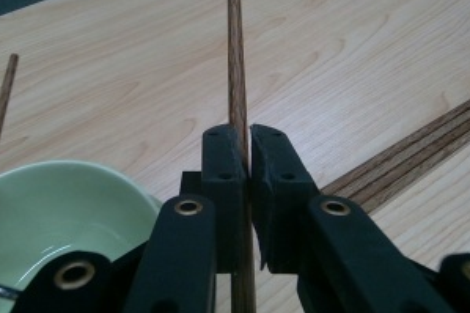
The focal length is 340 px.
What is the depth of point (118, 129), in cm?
26.7
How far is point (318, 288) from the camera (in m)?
0.070
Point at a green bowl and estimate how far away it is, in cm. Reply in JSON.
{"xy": [65, 206], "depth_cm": 18.2}
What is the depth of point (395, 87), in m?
0.285
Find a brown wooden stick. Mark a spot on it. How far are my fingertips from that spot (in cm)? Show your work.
Where the fingertips would meet: pixel (236, 156), depth ≈ 11.4 cm
Brown wooden stick: pixel (393, 169), depth ≈ 23.3 cm
Forward = object depth − fingertip depth = 23.3 − 11.4 = 11.9 cm
Right of the fingertips ≈ 11.8 cm
Down from the fingertips ≈ 1.7 cm
Distance = √(forward² + right² + down²) = √(11.9² + 11.8² + 1.7²) = 16.8 cm
